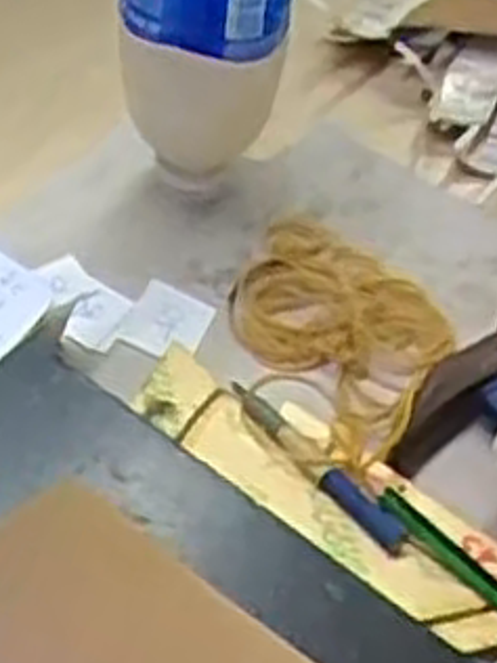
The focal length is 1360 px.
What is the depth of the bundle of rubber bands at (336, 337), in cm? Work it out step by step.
Edge pixels: (234, 281), (417, 397)
Physical span ≈ 8.5 cm
Apparent span = sqrt((417 - 234)^2 + (397 - 281)^2) = 217 px
Depth = focal length * physical span / apparent span = 1360 * 8.5 / 217 = 53.3 cm
